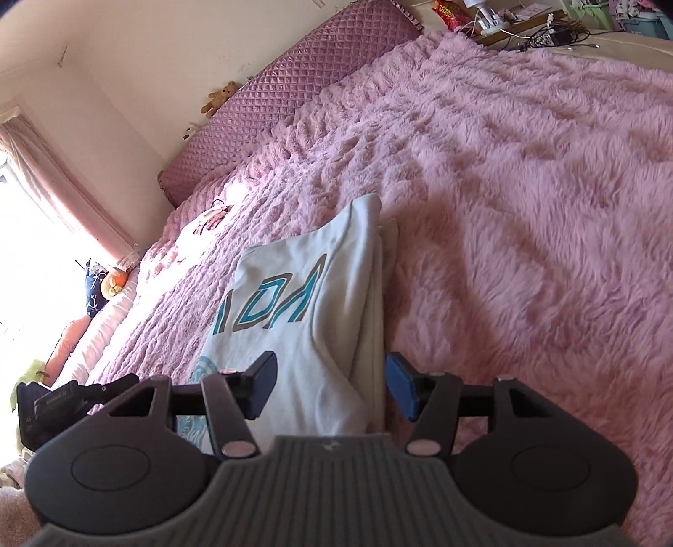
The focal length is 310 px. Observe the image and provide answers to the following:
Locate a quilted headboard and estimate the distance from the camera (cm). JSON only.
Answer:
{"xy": [274, 97], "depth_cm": 158.7}

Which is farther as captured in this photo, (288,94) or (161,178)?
(161,178)

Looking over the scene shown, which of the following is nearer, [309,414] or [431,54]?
[309,414]

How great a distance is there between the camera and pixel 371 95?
1.13 meters

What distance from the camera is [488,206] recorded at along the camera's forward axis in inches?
8.45

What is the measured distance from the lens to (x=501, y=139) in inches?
10.41

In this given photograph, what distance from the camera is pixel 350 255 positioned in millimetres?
250

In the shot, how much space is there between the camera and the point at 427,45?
96.8 centimetres

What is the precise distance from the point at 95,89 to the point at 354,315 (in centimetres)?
298.3

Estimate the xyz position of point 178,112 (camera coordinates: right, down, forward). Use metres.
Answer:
(-1.150, -1.287, 1.915)

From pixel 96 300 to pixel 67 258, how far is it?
2.450ft

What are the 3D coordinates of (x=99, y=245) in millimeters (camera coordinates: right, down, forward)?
(-1343, -216, 1448)

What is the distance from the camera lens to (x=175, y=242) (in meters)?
1.60

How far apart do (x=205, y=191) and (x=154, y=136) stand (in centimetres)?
98.0

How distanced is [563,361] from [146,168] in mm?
2595

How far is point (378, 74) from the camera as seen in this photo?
111.3 cm

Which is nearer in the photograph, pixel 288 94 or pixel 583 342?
pixel 583 342

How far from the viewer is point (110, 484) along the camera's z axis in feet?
0.13
